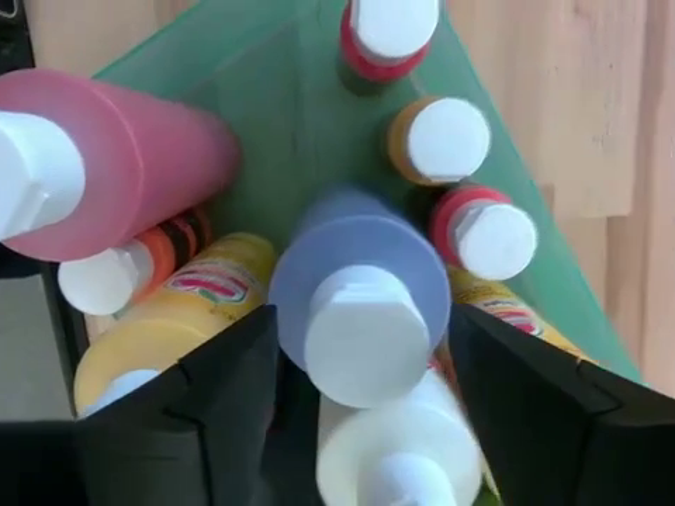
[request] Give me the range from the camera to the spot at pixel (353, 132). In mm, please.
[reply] Seen from the camera, the spot at pixel (353, 132) lies at a depth of 246 mm.
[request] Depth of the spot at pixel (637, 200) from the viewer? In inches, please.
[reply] In camera coordinates, the spot at pixel (637, 200) has a depth of 10.0 in.
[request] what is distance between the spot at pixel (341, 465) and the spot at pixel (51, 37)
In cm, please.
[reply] The Euclidean distance from the spot at pixel (341, 465) to the spot at pixel (51, 37) measures 25.3 cm.
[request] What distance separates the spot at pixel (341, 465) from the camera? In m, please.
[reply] The distance between the lens and the spot at pixel (341, 465) is 0.129 m.
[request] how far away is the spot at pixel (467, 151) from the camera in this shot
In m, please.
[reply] In camera coordinates, the spot at pixel (467, 151) has a depth of 0.150 m.
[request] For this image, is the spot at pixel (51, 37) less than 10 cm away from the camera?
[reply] No.
